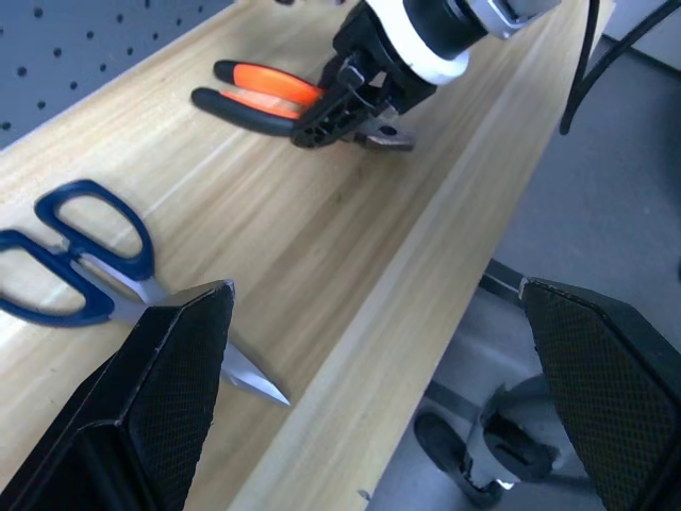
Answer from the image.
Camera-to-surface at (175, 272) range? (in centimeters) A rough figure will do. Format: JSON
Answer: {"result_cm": 23}
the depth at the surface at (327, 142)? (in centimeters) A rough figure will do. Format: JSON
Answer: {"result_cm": 28}
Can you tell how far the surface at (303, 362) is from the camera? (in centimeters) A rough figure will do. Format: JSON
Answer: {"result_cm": 22}
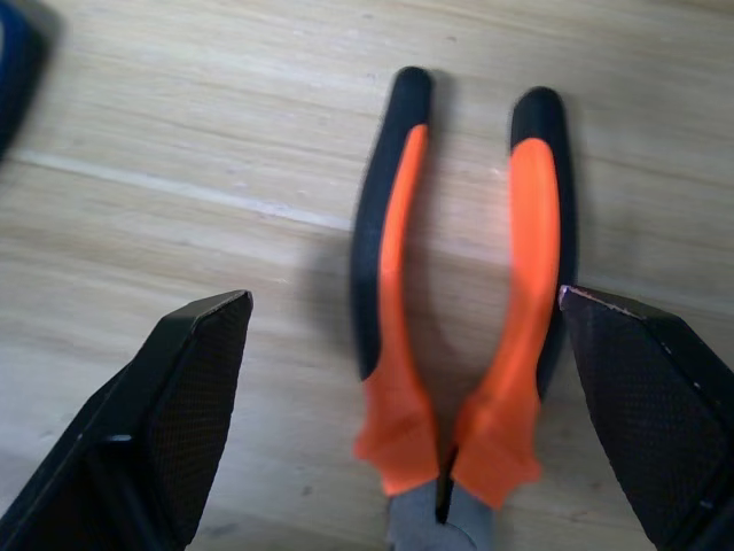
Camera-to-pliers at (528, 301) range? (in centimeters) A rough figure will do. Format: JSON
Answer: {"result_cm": 11}
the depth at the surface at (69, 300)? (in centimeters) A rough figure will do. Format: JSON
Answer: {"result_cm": 12}
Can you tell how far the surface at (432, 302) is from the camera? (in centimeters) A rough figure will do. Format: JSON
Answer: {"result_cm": 12}
